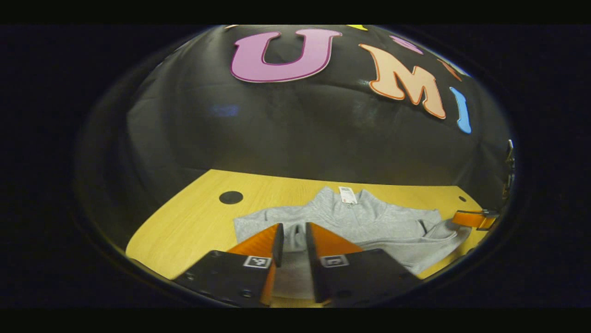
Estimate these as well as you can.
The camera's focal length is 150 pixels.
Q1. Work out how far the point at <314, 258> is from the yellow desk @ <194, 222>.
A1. roughly 9.7 inches

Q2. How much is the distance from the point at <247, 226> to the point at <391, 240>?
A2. It's about 10.1 inches.

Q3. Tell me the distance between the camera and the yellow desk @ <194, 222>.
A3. Roughly 8.4 inches from the viewpoint.

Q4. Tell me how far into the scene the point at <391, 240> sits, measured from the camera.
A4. 7.6 inches or so.

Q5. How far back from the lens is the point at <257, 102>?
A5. That's 13.2 inches.

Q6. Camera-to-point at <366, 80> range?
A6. Its depth is about 11.4 inches.

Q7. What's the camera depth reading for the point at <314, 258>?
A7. It's 3.3 inches away.

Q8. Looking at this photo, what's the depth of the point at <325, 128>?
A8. 14.6 inches or so.

